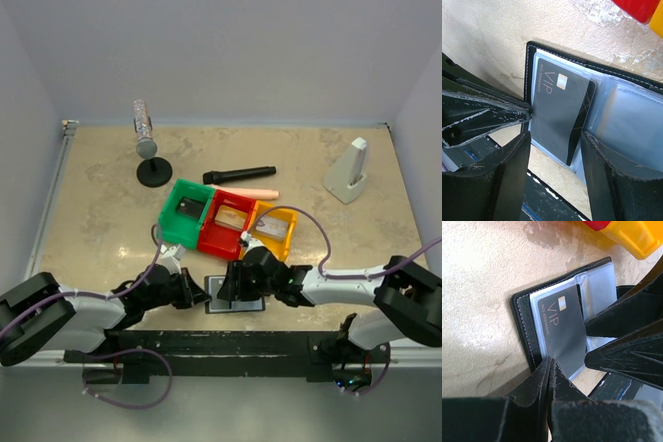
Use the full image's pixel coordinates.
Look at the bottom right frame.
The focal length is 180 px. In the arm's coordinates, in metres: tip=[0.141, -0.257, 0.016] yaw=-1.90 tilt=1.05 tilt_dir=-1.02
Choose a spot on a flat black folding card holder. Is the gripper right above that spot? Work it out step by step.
Flat black folding card holder: pixel (522, 324)
Going straight down, the gripper lands at: (544, 360)
Error right in the picture ≈ -0.026 m
Error up in the picture ≈ 0.031 m
Picture right, in the arm's axes = (cos(yaw), sin(yaw)) = (cos(-1.90), sin(-1.90)) = (-0.323, -0.946)
Picture up, in the arm's axes = (-sin(yaw), cos(yaw)) = (0.946, -0.323)
Move = error right × picture right + error up × picture up = -0.026 × (-0.323, -0.946) + 0.031 × (0.946, -0.323) = (0.038, 0.015) m
Target = tip + move = (0.141, -0.257) + (0.038, 0.015) = (0.179, -0.242) m
Length of the move = √(0.038² + 0.015²) = 0.041 m
Lined up (within 0.02 m)? 0.041 ≥ 0.02, so no
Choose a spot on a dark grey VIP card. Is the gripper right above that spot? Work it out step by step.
Dark grey VIP card: pixel (564, 329)
Going straight down, the gripper lands at: (544, 360)
Error right in the picture ≈ 0.020 m
Error up in the picture ≈ 0.026 m
Picture right, in the arm's axes = (cos(yaw), sin(yaw)) = (cos(-1.90), sin(-1.90)) = (-0.323, -0.946)
Picture up, in the arm's axes = (-sin(yaw), cos(yaw)) = (0.946, -0.323)
Move = error right × picture right + error up × picture up = 0.020 × (-0.323, -0.946) + 0.026 × (0.946, -0.323) = (0.018, -0.027) m
Target = tip + move = (0.141, -0.257) + (0.018, -0.027) = (0.159, -0.284) m
Length of the move = √(0.018² + (-0.027)²) = 0.032 m
Lined up (within 0.02 m)? 0.032 ≥ 0.02, so no
